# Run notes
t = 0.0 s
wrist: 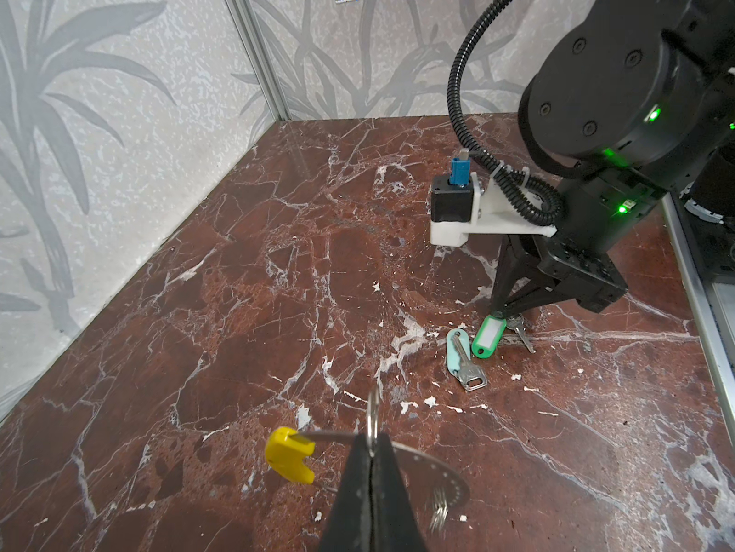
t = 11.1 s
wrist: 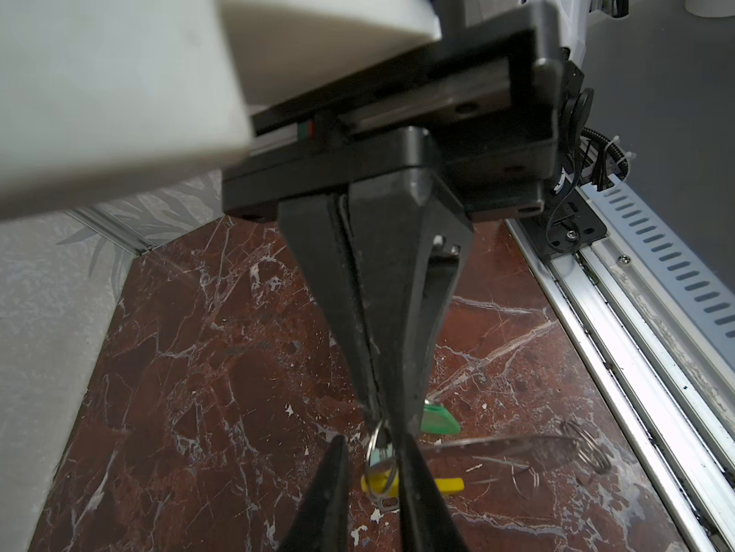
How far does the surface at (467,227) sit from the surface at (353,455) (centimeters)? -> 28.1cm
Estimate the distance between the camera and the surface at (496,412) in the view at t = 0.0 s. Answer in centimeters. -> 26.9cm
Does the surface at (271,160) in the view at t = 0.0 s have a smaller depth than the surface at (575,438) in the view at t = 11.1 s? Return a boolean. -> false
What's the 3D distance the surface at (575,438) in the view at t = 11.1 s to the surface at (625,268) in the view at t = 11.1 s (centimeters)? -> 16.4cm
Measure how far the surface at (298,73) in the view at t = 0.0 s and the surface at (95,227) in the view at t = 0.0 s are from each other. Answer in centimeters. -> 50.9cm
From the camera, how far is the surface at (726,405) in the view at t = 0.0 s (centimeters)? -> 23.9cm
